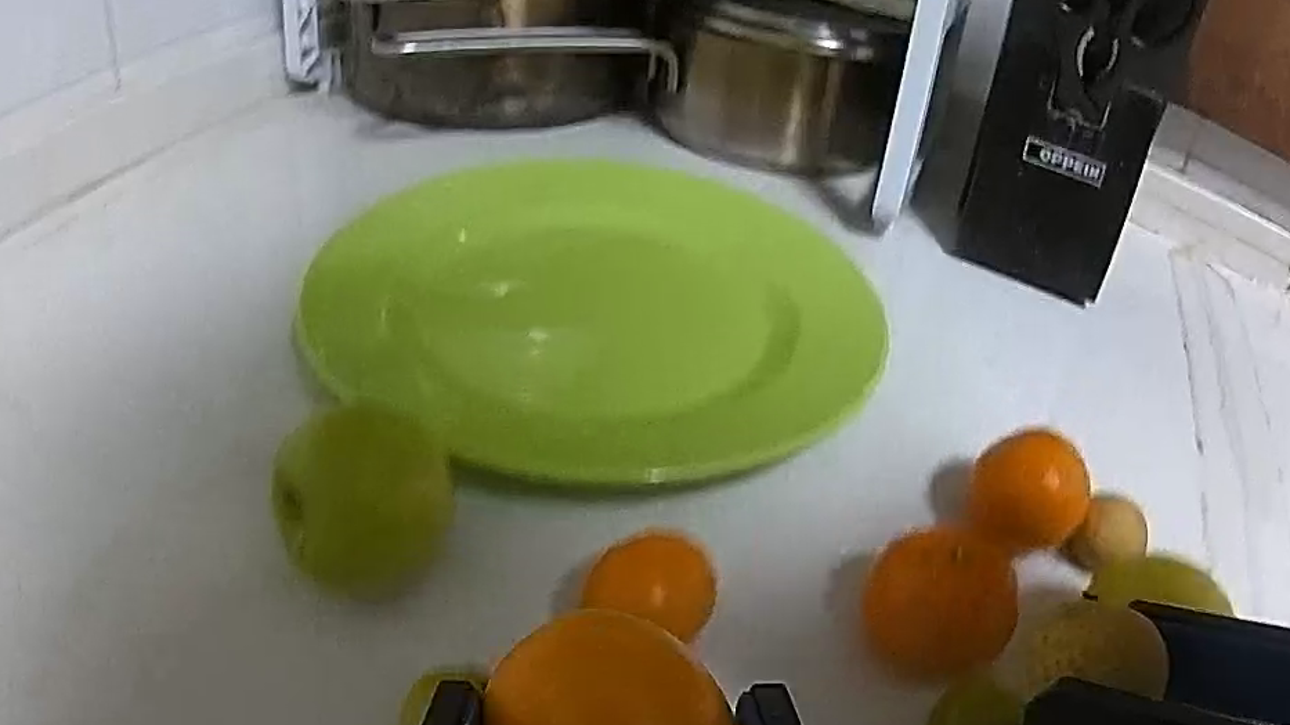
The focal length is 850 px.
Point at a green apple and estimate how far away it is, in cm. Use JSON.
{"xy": [361, 478], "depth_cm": 19.9}
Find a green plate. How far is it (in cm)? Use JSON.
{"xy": [577, 321], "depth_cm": 31.7}
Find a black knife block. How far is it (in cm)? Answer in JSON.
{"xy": [1106, 3], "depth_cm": 28.0}
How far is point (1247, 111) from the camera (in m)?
0.388
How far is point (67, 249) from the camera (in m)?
0.355
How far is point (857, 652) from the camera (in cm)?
22.3
